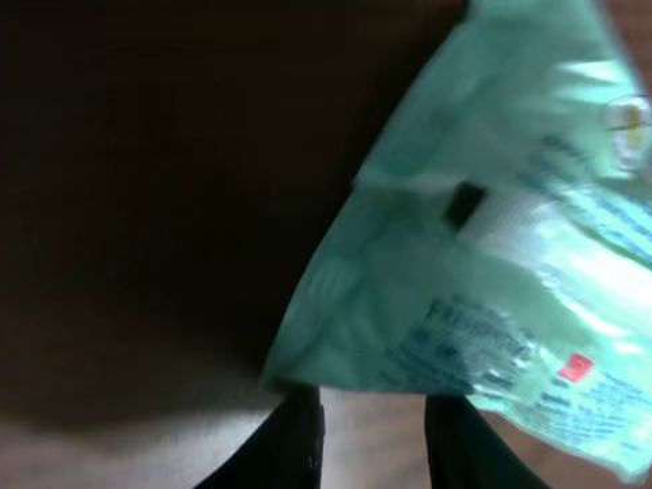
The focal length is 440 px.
What translation, sideways and vertical only, points the jaws at the light green packet, in inches?
right 1.3 inches, up 1.2 inches
